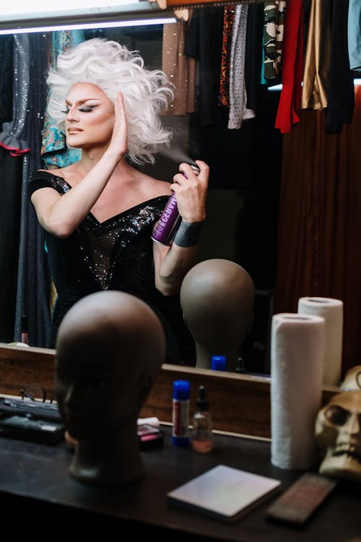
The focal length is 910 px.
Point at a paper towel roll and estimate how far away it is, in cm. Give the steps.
Pixel: (295, 388)
Edge pixels: (292, 469), (298, 314)
Size in the image = sqrt((298 - 292)**2 + (469 - 314)**2) = 155 px
True size ~ 24.0 cm
Depth = focal length * true size / size in the image = 910 * 24.0 / 155 = 140.9 cm
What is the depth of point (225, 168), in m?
1.62
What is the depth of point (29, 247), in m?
1.78
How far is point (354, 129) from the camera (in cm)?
151.0
